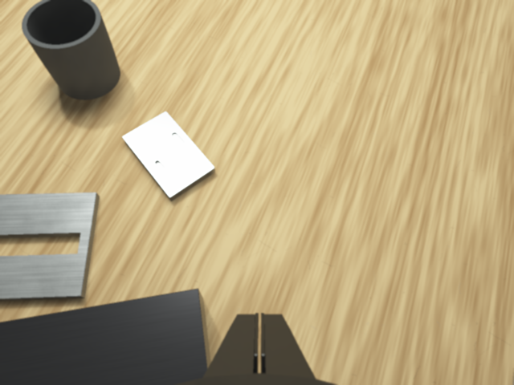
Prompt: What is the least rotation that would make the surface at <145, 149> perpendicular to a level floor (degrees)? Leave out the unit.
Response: 90

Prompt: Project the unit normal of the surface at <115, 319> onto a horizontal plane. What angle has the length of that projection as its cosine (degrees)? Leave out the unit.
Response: 90

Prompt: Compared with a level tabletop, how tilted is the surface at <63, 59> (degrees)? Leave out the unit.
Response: 90

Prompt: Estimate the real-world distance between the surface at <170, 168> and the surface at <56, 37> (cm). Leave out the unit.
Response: 21.0

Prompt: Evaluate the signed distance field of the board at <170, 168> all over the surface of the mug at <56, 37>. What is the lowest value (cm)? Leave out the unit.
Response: 7.0

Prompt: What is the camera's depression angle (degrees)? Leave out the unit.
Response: 64

